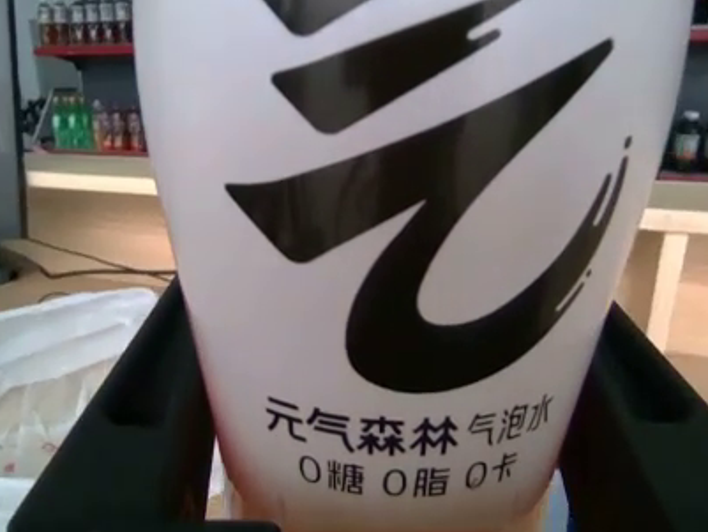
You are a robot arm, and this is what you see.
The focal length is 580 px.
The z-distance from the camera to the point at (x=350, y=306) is 0.065 metres.
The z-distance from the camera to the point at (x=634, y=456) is 0.074 metres.
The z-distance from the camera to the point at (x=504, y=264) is 0.064 metres.
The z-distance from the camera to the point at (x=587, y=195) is 0.064 metres.
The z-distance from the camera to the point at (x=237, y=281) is 0.068 metres.
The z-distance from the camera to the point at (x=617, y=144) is 0.063 metres.
